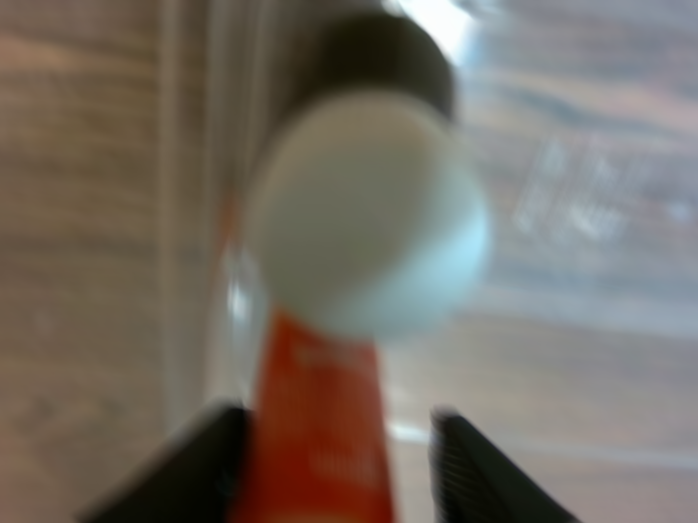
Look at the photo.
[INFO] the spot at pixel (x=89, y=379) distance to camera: 213 millimeters
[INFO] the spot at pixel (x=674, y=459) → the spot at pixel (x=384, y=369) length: 169 millimeters
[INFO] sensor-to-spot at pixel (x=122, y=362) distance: 209 millimeters
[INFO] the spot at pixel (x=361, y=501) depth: 70 millimeters
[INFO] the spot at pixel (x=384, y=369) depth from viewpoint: 214 millimeters
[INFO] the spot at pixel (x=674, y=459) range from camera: 250 millimeters
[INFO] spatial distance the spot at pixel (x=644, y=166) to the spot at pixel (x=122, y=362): 226 millimeters
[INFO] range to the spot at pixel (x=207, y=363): 210 millimeters
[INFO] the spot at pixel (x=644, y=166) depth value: 171 millimeters
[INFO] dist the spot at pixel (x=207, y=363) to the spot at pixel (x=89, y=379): 56 millimeters
